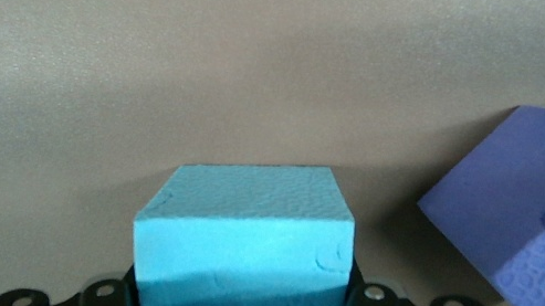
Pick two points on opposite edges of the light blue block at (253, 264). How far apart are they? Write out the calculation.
Real size ≈ 5.9 cm
Edge pixels: (135, 264), (352, 264)
Apparent size = 352 - 135 = 217 px
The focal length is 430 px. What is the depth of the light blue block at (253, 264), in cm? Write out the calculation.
Depth = focal length · real size / apparent size = 430 · 5.9 / 217 = 11.7 cm
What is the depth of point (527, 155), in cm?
14.0
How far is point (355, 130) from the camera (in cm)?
16.8
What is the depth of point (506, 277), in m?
0.112
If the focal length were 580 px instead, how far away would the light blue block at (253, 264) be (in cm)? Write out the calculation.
Depth = focal length · real size / apparent size = 580 · 5.9 / 217 = 15.8 cm
